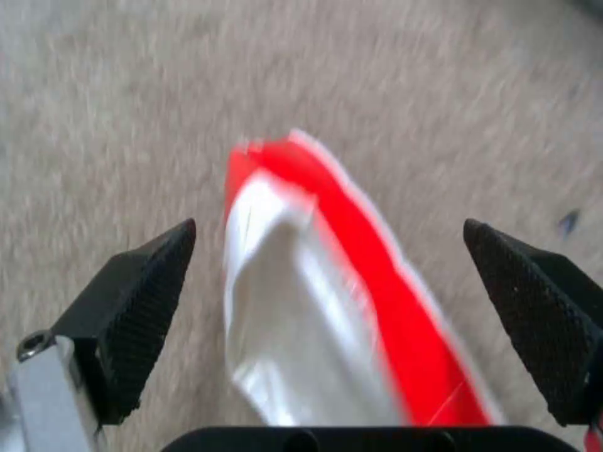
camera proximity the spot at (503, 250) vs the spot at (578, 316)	the spot at (578, 316)
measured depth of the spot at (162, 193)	22.4 cm
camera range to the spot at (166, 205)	22.1 cm
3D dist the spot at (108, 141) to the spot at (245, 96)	10.8 cm
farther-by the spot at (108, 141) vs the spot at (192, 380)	5.4 cm
